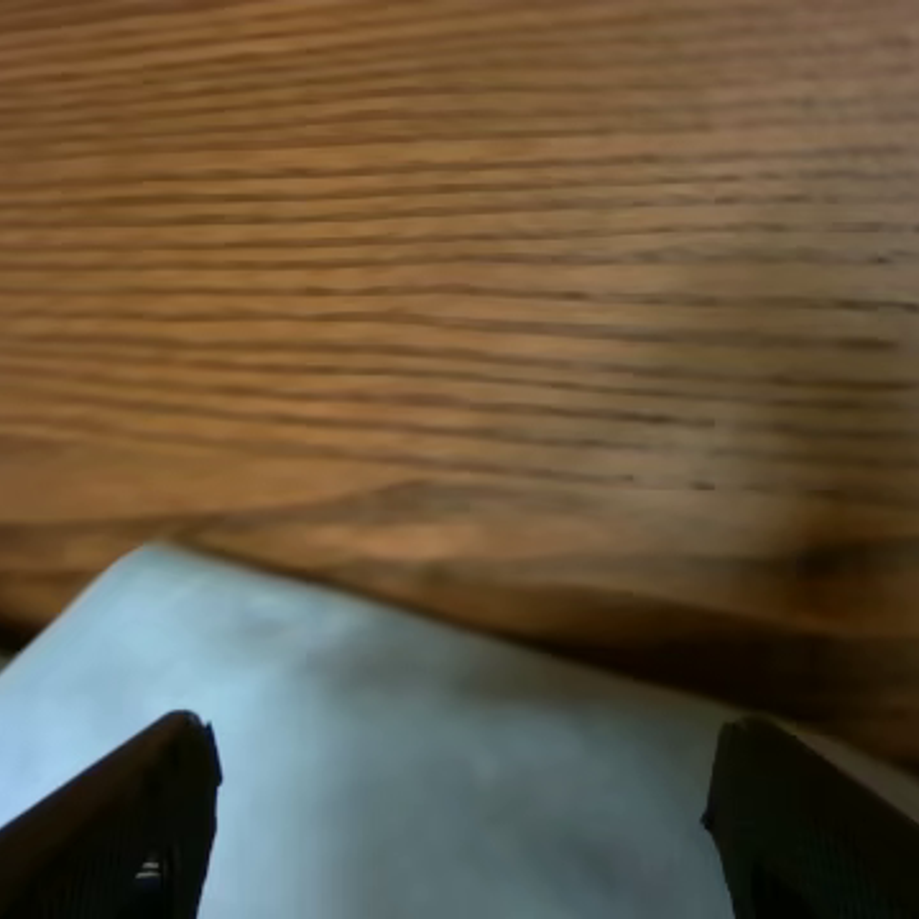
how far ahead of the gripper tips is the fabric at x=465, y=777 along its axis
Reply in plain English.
It's 2.3 centimeters.
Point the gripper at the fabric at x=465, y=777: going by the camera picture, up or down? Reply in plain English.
It's down.
